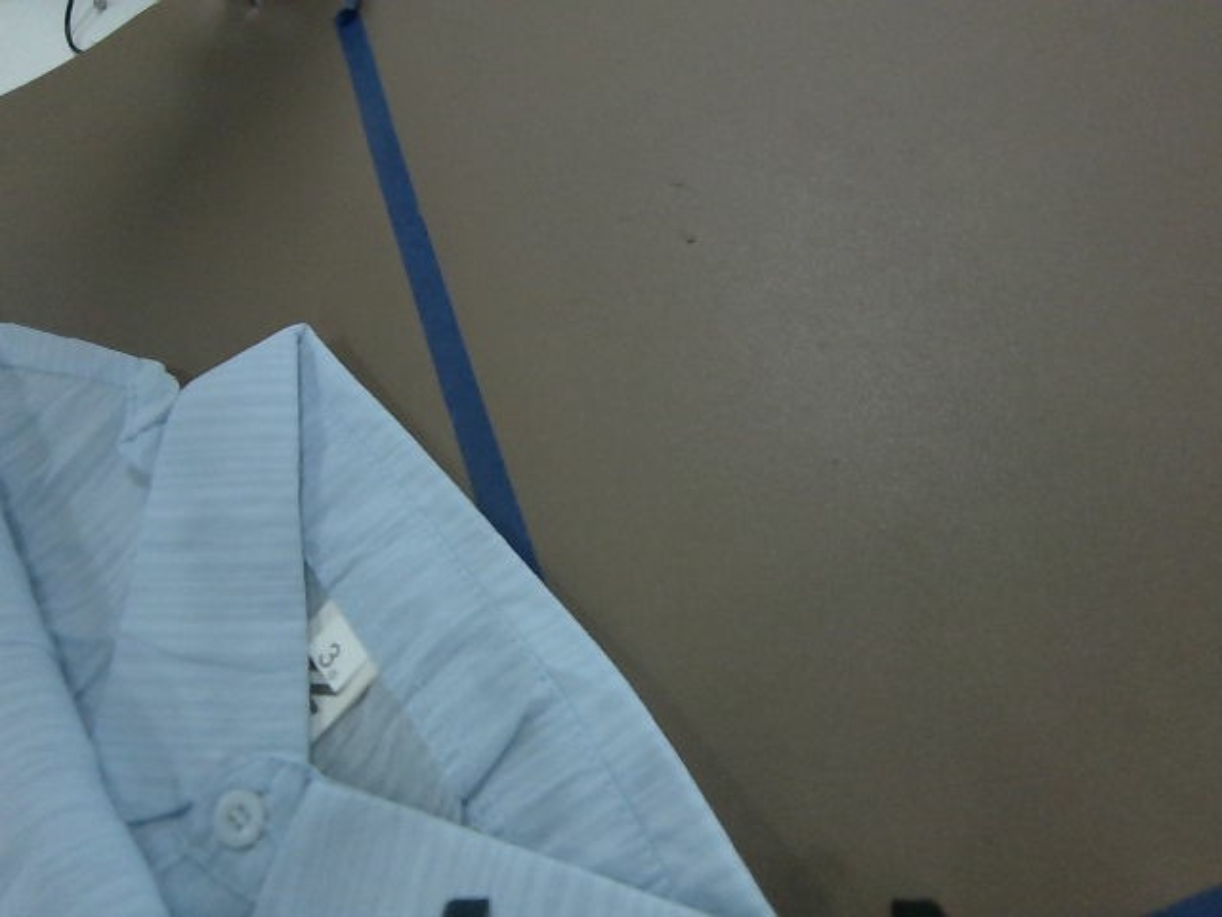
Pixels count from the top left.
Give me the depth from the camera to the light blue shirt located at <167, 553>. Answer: Approximately 23.8 cm.
